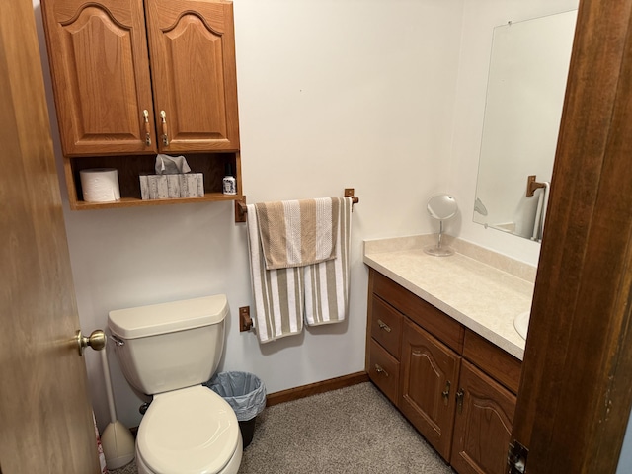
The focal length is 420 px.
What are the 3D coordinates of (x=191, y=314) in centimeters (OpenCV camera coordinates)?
(-54, 34, 183)

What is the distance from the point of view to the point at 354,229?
2268mm

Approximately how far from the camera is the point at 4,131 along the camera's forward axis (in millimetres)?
633

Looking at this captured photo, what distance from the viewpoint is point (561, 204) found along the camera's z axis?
1.83 feet

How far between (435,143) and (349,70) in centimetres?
64

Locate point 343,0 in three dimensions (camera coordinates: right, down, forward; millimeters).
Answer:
(126, -1094, 1944)

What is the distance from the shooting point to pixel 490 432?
5.22ft

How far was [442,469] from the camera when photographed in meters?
1.91

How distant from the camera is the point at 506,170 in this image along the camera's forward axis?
80.2 inches

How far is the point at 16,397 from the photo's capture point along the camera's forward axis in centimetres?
59

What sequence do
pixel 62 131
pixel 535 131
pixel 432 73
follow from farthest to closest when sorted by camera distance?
pixel 432 73
pixel 535 131
pixel 62 131

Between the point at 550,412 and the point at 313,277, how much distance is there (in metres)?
1.58

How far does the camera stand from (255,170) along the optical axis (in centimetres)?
198

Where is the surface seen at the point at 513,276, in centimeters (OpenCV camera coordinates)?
(95, 19, 201)

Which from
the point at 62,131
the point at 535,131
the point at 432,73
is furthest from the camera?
the point at 432,73

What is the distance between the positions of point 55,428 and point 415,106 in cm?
204

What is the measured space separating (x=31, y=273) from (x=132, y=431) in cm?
167

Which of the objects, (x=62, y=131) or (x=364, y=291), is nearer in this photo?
(x=62, y=131)

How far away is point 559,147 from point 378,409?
6.68ft

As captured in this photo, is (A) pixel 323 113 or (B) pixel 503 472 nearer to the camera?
(B) pixel 503 472

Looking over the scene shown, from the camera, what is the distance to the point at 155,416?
5.45 feet

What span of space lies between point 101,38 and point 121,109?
0.77ft

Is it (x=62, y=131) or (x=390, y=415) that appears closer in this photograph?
(x=62, y=131)
